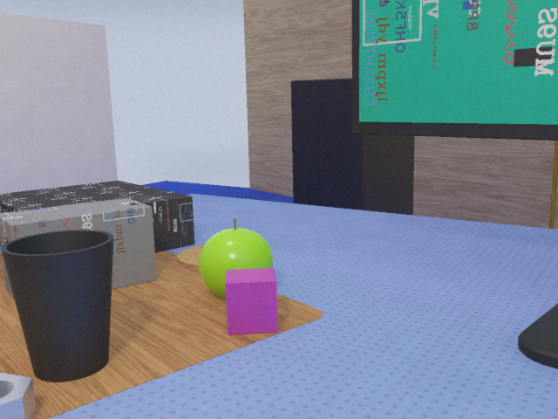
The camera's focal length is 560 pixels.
Operator: Work out how far the cup at 63,300 is from the camera's viewpoint. Measure in cm. Round it.
Robot: 35 centimeters.
Operator: What is the depth value of the surface at 476,39 (cm)? Round it.
Robot: 44 centimeters.
Operator: Say the depth of the surface at 64,292. Measure in cm. Round it.
Robot: 35 centimeters.
Operator: Looking at this photo, what's the depth of the block at 251,301 (cm)? Round it.
Robot: 42 centimeters.
Operator: How far does the surface at 74,279 lie from the point of view of this shot (cm)? Round it.
Robot: 35 centimeters.
